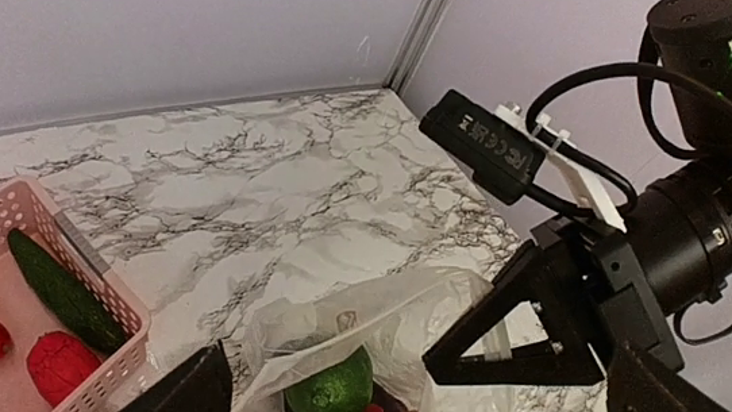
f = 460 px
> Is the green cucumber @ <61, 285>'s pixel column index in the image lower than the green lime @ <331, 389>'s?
Yes.
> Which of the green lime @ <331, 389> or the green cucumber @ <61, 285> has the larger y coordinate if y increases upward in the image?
The green cucumber.
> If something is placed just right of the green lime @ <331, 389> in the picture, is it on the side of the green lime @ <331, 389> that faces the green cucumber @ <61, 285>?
No.
